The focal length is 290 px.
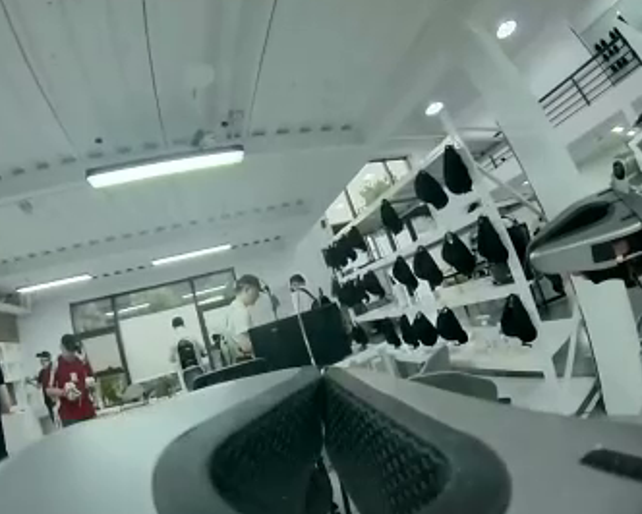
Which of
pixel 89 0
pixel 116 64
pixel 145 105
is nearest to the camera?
pixel 89 0

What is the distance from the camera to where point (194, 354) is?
4153 mm

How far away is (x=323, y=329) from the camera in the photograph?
252.6cm

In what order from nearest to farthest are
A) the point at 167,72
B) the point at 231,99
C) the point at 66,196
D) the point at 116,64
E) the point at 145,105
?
the point at 116,64 < the point at 167,72 < the point at 145,105 < the point at 231,99 < the point at 66,196

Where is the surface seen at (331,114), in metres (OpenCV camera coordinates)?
(0.108, -1.404, 2.670)

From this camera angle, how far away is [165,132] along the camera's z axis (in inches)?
83.75

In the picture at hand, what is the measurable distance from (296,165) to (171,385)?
4519mm

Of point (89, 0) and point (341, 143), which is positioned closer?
point (89, 0)

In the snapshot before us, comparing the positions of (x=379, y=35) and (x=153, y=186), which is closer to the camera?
(x=379, y=35)

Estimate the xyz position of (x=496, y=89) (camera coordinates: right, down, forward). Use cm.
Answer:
(116.8, -107.7, 156.5)

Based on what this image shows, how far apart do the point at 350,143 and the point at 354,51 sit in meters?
1.14

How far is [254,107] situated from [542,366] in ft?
8.78

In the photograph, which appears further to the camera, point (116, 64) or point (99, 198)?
point (99, 198)

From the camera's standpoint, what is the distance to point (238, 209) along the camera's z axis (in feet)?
13.89

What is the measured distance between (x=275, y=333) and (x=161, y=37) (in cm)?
227.9

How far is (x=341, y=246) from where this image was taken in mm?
2892

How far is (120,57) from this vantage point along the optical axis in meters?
1.32

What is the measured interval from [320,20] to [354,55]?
1.607 ft

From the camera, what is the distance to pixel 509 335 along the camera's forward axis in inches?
54.68

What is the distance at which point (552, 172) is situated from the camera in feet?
4.69

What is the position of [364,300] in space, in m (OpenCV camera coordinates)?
(0.432, 0.437, 2.901)

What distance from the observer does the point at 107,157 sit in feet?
6.94

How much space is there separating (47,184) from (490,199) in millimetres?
3270
